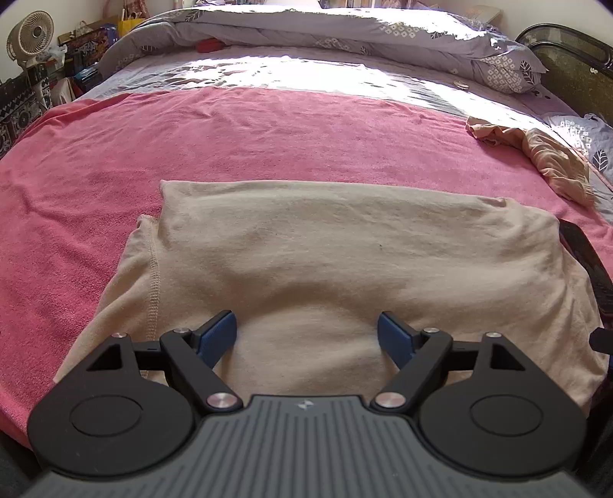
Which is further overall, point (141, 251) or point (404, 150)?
point (404, 150)

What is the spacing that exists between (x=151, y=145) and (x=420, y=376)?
375mm

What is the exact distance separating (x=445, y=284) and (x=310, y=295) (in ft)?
0.304

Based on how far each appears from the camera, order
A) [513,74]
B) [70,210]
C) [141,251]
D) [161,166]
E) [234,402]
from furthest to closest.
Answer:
[513,74] > [161,166] > [70,210] > [141,251] > [234,402]

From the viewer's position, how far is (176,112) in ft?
1.259

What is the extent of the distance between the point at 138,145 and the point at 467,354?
15.64 inches

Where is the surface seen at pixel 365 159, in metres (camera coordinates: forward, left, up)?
(0.320, -0.067, 0.106)

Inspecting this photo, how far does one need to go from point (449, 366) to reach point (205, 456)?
0.083 meters

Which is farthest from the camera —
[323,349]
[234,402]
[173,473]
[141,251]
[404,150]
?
[404,150]

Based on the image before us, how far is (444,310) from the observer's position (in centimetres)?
16.2

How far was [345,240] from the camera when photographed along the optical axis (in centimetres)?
19.3

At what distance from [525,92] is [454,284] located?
131.1 cm

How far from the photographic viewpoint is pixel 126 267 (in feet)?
0.517

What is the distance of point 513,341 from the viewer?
0.506 feet

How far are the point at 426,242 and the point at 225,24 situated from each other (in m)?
1.053

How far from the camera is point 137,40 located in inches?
27.70

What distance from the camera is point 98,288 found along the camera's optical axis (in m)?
0.166

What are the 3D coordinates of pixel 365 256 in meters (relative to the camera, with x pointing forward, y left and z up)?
(0.184, -0.037, -0.004)

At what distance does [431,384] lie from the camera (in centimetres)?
7.2

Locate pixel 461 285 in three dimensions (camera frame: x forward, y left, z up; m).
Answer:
(0.178, -0.107, -0.025)

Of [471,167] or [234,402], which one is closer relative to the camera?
[234,402]

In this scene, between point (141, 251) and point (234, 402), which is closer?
point (234, 402)

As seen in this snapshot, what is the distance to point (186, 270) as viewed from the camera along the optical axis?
162mm
